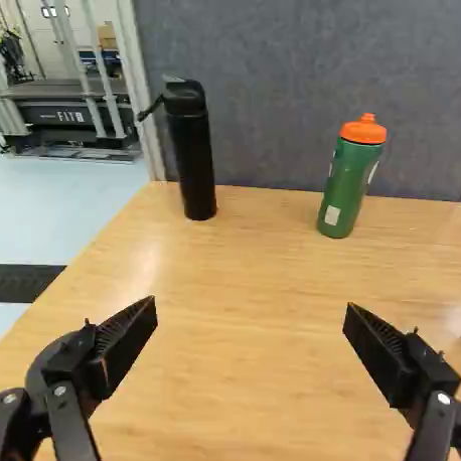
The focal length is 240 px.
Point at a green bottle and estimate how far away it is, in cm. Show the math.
Pixel: (352, 185)
Edge pixels: (328, 237), (370, 113)
Apparent size = √((370 − 328)² + (237 − 113)²) = 131 px
True size ≈ 21.2 cm
Distance from the camera = focal length × true size ÷ apparent size = 240 × 21.2 ÷ 131 = 38.8 cm
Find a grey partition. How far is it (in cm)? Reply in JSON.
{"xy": [262, 82], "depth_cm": 50.0}
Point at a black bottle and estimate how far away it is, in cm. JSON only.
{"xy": [189, 151], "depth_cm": 41.2}
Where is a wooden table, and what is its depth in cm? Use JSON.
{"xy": [242, 382], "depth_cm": 27.3}
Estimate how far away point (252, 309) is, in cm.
34.8
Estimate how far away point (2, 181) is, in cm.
201.3
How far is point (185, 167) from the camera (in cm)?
43.3
